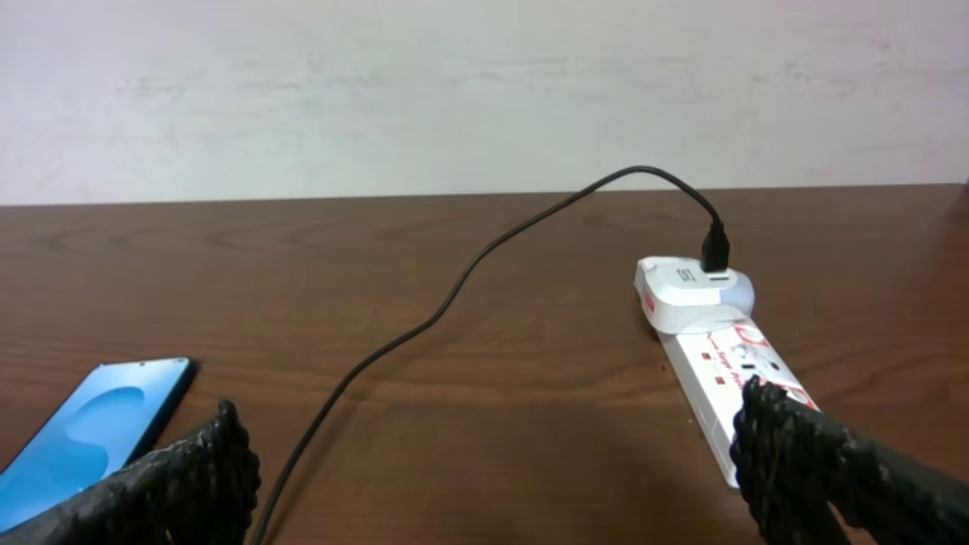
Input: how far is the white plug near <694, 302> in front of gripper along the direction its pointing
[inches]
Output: about 8.4 in
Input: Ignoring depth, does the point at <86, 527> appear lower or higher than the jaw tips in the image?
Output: lower
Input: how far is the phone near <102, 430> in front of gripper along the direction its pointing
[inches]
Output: about 6.4 in
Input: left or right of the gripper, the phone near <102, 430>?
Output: left
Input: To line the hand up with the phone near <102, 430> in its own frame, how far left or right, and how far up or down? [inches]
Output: left: 9.4 in, down: 5.8 in
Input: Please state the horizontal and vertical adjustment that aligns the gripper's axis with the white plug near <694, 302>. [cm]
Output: right: 13.9 cm, down: 8.1 cm
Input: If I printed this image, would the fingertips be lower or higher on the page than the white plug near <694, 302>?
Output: lower
